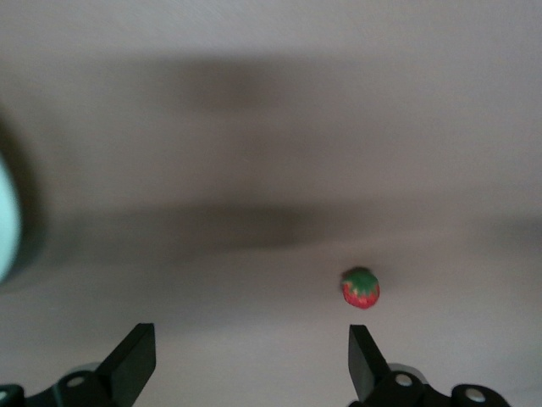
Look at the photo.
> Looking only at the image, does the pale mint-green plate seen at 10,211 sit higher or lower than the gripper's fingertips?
higher
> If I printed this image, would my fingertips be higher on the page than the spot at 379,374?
yes
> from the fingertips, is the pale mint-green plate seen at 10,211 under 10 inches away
yes
